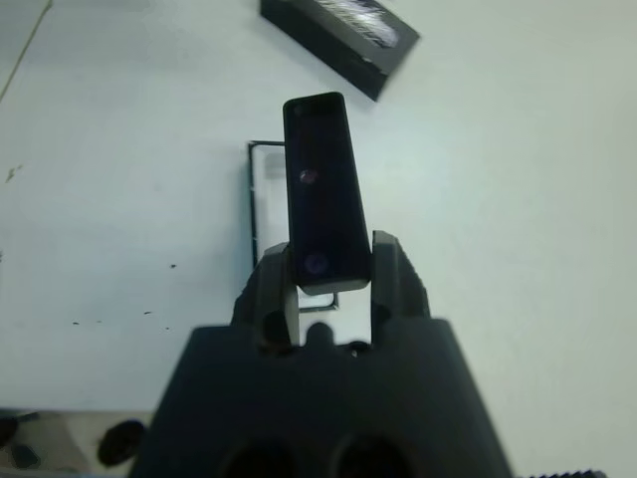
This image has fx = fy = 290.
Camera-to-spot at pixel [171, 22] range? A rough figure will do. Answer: 21 cm
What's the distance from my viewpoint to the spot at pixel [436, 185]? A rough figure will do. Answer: 23 cm
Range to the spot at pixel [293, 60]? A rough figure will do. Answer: 22 cm
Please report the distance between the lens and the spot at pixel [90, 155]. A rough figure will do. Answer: 18 cm
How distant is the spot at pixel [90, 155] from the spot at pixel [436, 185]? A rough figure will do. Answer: 24 cm
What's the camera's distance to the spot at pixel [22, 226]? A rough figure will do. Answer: 16 cm
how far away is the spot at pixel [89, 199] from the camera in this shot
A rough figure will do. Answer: 17 cm
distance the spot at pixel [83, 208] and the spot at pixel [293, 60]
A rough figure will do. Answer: 18 cm
